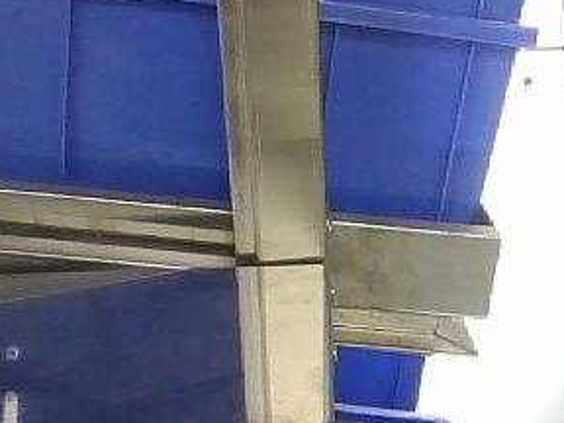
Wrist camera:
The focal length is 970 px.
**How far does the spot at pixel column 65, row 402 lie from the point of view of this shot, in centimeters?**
48.5 cm

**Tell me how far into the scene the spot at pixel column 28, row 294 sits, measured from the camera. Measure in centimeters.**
62.0 cm

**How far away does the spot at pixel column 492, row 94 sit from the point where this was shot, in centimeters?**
71.6 cm

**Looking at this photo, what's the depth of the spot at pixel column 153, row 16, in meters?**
0.696 m

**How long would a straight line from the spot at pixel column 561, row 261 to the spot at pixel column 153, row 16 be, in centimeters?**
238.0 cm

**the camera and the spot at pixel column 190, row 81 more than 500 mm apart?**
yes

